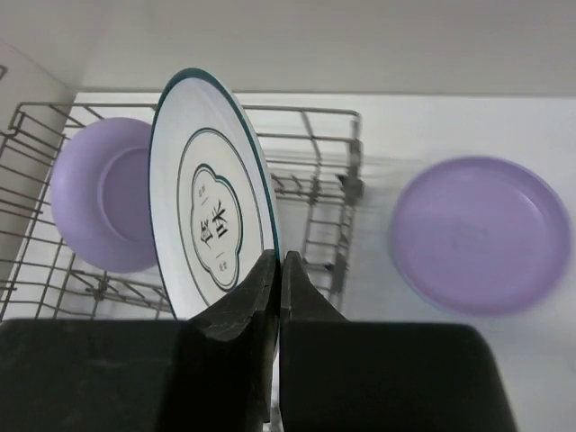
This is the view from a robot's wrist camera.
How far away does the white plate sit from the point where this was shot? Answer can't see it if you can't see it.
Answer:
Approximately 20.8 cm.
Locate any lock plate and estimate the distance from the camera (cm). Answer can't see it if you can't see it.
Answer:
can't see it
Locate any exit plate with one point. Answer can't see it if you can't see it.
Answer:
can't see it
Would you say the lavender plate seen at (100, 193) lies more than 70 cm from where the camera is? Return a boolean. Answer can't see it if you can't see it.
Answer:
False
